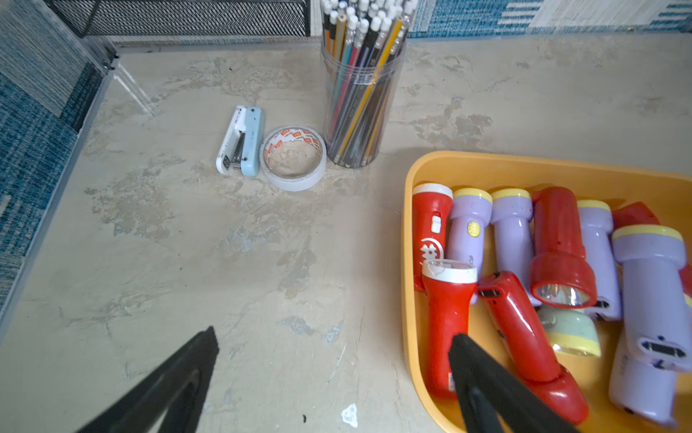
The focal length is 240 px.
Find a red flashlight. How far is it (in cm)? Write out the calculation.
Location: (563, 278)
Endpoints: (561, 187), (564, 308)
Apparent size = sqrt((564 - 561)^2 + (308 - 187)^2) = 121 px
Real size: about 12.3 cm
Distance from the camera = focal length * real size / apparent size = 240 * 12.3 / 121 = 24.4 cm
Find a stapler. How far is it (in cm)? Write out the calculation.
Location: (239, 152)
Endpoints: (223, 139), (261, 143)
Apparent size = sqrt((261 - 223)^2 + (143 - 139)^2) = 38 px
Real size: about 5.0 cm
Distance from the camera = focal length * real size / apparent size = 240 * 5.0 / 38 = 31.6 cm
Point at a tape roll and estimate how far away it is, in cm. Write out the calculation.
Location: (294, 182)
Endpoints: (293, 125), (293, 191)
Apparent size = 191 - 125 = 66 px
Real size: about 9.4 cm
Distance from the camera = focal length * real size / apparent size = 240 * 9.4 / 66 = 34.2 cm
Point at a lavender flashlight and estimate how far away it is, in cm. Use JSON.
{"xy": [594, 211], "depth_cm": 28.1}
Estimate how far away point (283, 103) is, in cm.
39.6
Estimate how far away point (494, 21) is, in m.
0.48
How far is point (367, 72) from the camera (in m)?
0.21
